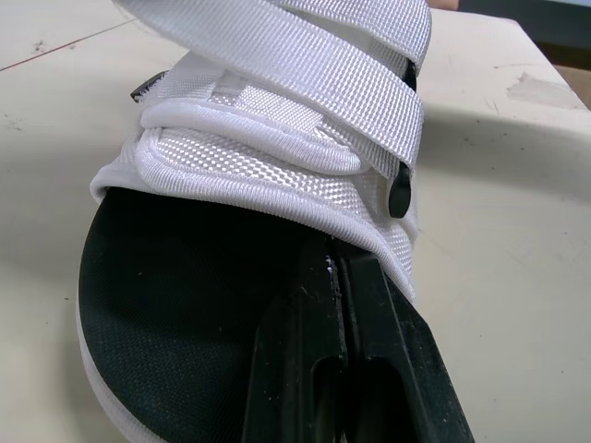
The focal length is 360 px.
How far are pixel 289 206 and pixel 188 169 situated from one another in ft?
0.079

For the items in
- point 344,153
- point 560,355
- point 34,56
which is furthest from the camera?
point 34,56

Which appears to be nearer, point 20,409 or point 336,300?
point 336,300

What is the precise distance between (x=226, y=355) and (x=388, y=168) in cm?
5.8

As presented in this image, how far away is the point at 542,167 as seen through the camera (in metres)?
0.214

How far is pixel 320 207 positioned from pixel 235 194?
0.018 metres

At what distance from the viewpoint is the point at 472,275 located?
0.482ft

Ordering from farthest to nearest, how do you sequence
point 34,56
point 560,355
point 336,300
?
point 34,56, point 560,355, point 336,300

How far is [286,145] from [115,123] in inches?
6.49

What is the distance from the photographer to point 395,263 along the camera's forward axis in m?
0.081

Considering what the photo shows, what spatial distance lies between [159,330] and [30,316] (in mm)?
60

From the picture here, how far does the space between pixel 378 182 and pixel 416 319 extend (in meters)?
0.038

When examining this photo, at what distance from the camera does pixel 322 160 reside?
0.268ft

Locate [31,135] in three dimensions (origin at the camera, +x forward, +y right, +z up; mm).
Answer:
(190, -140, 46)

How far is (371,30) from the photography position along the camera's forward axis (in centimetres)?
10.2

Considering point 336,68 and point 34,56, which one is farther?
point 34,56

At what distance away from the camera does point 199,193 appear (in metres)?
0.077

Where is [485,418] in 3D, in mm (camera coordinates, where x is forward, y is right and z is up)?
(106, 55, -58)

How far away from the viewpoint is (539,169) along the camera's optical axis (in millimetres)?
212

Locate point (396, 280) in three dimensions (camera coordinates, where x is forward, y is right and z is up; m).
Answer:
(0.079, 0.022, -0.013)

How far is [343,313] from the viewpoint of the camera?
63mm

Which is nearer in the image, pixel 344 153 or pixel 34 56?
pixel 344 153

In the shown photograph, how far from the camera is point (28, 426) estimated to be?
0.289 feet
